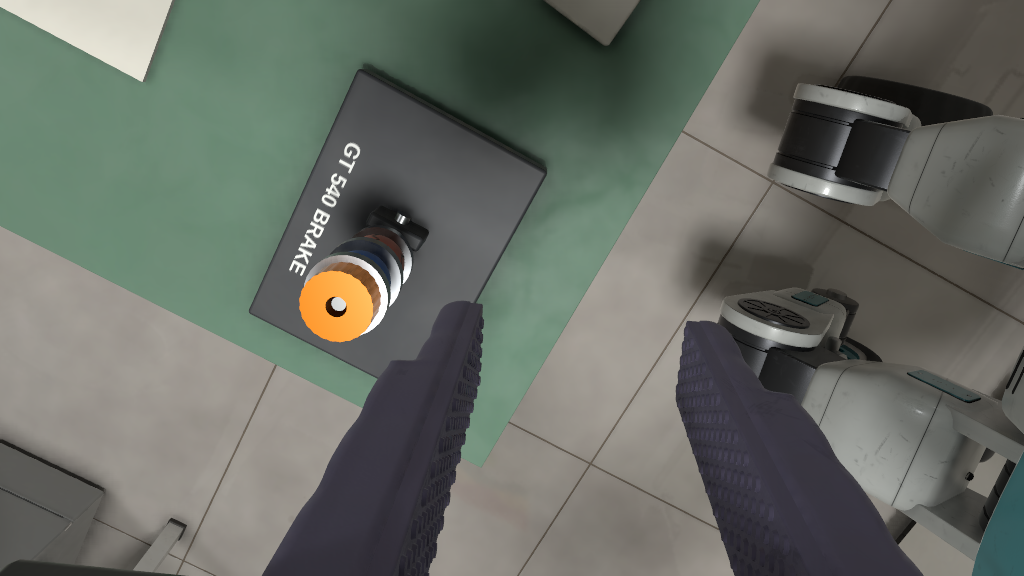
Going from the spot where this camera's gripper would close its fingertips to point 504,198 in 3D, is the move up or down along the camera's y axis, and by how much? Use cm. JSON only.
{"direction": "up", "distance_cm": 6.5}

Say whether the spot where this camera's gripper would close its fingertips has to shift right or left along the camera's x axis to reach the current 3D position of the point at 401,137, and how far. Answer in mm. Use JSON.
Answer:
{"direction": "left", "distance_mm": 76}

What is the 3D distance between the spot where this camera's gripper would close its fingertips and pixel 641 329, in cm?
112.5

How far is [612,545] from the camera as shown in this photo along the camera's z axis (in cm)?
144.0

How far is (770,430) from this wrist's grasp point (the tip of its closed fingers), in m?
0.074

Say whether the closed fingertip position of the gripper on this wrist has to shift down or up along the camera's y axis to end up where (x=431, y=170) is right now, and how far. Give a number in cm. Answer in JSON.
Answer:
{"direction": "up", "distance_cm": 7.9}

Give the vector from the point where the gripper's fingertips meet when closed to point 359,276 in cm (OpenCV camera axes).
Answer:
(-8.0, -2.2, 9.3)

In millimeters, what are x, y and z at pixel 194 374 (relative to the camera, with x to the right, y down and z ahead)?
(-590, 161, 1385)

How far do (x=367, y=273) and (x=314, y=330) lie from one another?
0.032 metres

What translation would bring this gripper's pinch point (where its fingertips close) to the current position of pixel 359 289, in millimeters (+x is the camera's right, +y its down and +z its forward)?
(-80, -17, 91)

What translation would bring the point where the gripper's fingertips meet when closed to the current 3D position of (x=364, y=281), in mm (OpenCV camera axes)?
(-78, -20, 94)

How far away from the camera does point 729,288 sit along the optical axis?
128.0 cm

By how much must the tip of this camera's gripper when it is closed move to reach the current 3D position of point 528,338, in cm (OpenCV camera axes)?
(-0.9, 1.2, 22.5)

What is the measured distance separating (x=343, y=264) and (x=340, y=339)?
1.21 inches

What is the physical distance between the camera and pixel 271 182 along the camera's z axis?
16.29 inches

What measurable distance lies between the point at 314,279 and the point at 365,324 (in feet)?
0.089

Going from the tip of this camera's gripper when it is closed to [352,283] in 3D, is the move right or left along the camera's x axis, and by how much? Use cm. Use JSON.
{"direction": "left", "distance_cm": 8.2}

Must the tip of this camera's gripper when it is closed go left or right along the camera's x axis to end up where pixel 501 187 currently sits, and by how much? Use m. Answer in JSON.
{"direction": "left", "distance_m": 0.024}

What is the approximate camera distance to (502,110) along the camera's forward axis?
1.298 feet

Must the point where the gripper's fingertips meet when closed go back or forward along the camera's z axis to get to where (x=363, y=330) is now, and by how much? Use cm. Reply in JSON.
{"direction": "forward", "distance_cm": 9.6}
